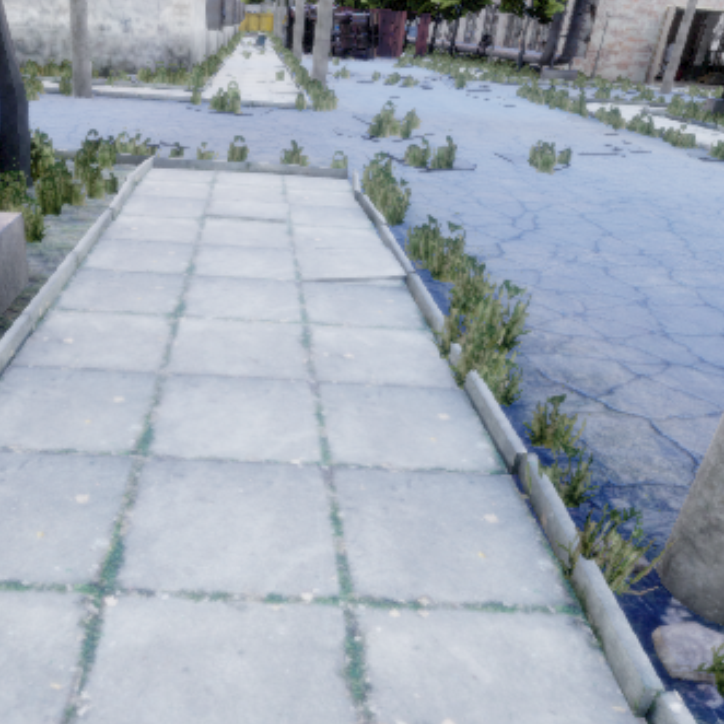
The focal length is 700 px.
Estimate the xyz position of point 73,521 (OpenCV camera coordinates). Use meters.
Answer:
(-1.34, 0.74, 3.03)

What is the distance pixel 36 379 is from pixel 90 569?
71.9 inches

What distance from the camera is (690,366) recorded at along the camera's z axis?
5.68 m

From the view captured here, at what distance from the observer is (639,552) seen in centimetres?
310

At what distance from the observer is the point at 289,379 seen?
462 cm

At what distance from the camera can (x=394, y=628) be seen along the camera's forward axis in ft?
9.11

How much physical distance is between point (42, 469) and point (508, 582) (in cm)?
230

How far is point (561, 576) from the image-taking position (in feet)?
10.6

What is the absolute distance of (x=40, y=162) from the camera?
8.72 m

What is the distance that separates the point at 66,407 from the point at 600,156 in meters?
14.1

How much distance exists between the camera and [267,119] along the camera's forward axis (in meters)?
16.7

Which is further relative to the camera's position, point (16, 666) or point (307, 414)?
point (307, 414)

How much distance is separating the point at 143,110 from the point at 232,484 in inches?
593

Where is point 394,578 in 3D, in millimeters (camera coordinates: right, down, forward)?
(125, 944, 3043)

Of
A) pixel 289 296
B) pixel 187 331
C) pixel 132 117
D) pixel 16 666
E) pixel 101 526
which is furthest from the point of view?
pixel 132 117

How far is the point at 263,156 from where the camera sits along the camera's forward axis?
12127 mm

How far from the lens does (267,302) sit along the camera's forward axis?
19.2 ft

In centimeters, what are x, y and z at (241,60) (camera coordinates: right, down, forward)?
(-677, -1632, 3831)

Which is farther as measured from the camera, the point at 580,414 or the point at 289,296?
the point at 289,296

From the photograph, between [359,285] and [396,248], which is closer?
[359,285]

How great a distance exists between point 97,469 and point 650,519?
2.82 metres

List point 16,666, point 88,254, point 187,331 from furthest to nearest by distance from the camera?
point 88,254, point 187,331, point 16,666

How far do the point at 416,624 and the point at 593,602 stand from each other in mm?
731
